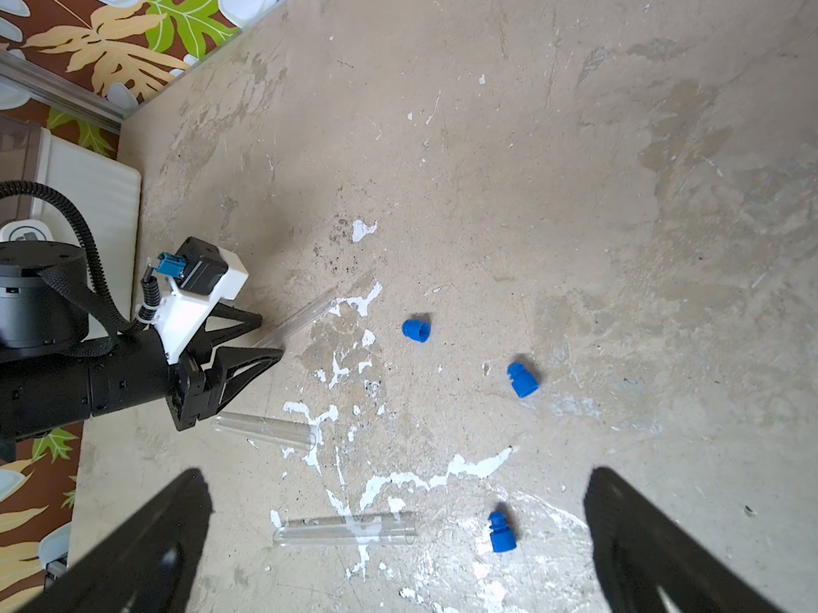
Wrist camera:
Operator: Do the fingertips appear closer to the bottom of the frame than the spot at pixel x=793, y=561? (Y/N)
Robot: N
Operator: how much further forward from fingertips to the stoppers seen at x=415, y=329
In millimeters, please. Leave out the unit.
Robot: 195
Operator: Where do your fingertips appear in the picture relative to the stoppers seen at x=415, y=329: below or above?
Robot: below
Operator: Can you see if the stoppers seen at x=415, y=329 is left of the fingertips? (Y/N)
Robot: N
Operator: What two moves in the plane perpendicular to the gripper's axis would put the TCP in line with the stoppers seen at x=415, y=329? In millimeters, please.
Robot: 14 to the right, then 88 down
